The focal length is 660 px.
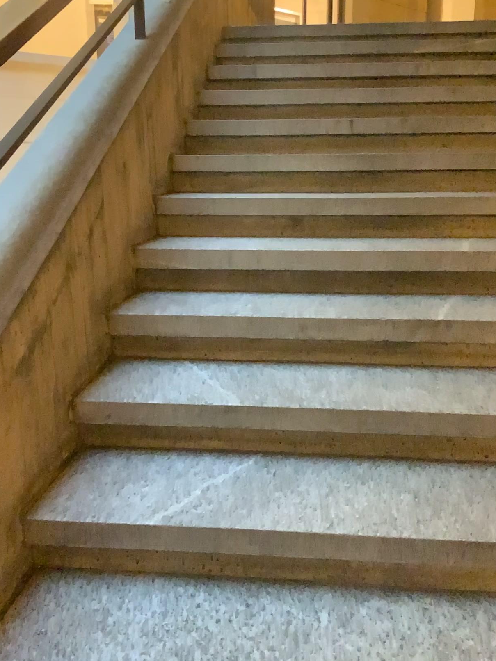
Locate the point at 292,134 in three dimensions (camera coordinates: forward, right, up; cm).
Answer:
(306, 21, 91)

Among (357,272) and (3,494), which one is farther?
(357,272)

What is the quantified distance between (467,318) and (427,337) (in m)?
0.14

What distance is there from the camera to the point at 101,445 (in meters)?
1.76

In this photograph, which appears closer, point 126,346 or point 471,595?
point 471,595

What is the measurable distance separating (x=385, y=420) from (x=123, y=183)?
117cm

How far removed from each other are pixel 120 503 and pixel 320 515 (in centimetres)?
45

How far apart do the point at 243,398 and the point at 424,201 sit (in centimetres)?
128

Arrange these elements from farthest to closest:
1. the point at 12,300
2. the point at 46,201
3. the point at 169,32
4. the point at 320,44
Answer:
the point at 320,44 > the point at 169,32 > the point at 46,201 > the point at 12,300

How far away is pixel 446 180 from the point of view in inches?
105

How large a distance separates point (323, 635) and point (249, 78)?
303 cm

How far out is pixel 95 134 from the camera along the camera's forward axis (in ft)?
6.78

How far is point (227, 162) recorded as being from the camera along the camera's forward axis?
2.88 meters

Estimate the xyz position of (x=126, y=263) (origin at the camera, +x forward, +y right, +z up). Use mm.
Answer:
(2213, -409, 225)

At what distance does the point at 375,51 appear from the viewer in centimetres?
379

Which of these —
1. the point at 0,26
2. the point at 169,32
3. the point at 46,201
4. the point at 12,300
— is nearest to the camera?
the point at 12,300

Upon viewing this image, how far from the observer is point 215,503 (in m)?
1.48

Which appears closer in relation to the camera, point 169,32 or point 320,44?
point 169,32

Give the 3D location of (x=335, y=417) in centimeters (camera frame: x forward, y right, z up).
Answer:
(165, 22, -22)

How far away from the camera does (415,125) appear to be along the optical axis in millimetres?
3001

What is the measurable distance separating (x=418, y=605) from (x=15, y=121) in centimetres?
152

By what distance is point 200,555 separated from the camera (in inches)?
57.3

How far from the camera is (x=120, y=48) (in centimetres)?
272
